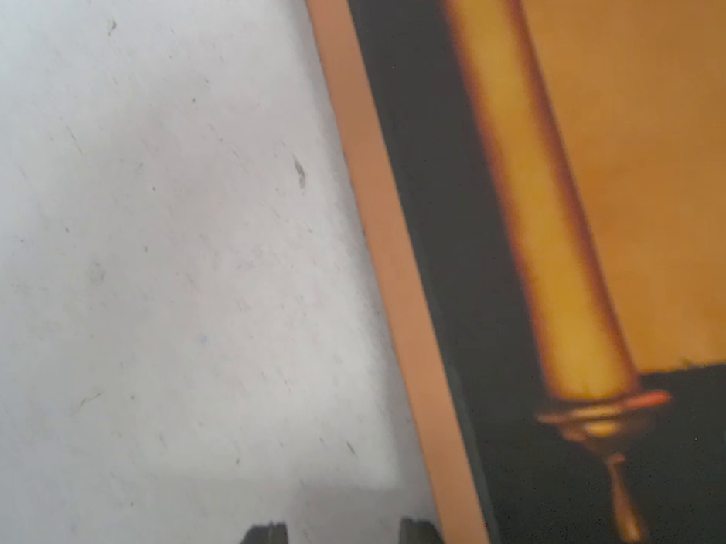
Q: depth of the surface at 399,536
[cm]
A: ~9.7 cm
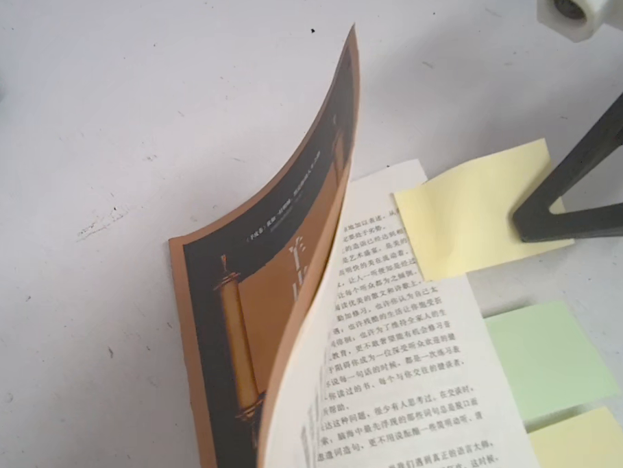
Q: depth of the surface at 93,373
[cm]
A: ~21.9 cm
